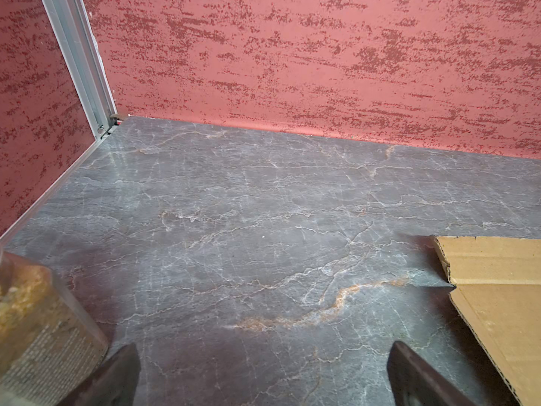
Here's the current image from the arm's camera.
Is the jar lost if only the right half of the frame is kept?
yes

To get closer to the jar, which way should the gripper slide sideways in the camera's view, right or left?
left

